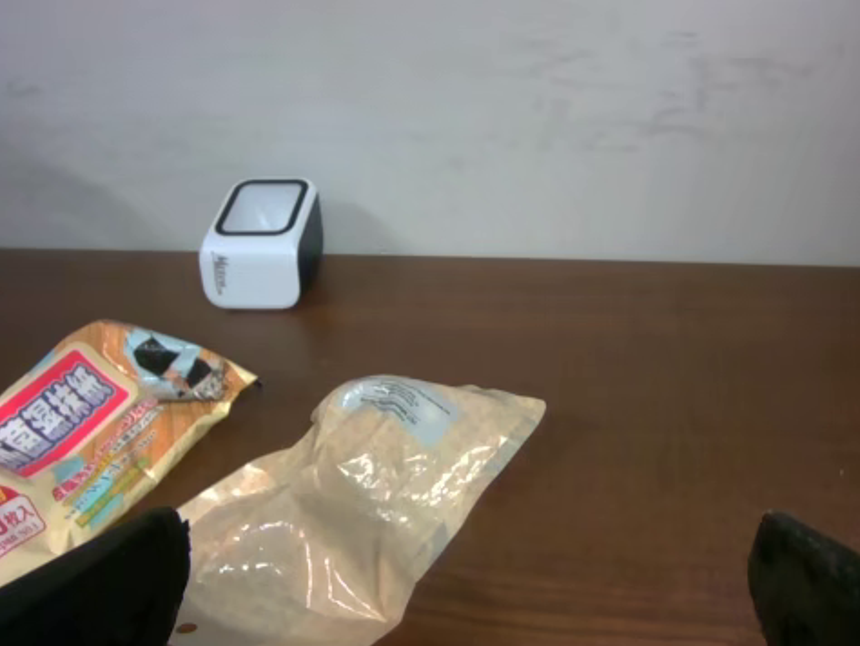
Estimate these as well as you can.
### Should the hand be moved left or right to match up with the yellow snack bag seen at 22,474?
That's left.

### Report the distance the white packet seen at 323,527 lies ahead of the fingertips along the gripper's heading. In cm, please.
14.8 centimeters or so.

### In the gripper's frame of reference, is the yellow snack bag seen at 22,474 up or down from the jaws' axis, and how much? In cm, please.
Move 12.5 centimeters down.

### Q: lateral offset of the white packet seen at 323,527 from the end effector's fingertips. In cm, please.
Around 7.1 centimeters left.

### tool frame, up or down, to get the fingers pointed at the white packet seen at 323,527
It's down.

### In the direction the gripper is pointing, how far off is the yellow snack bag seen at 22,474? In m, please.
Around 0.168 meters to go.

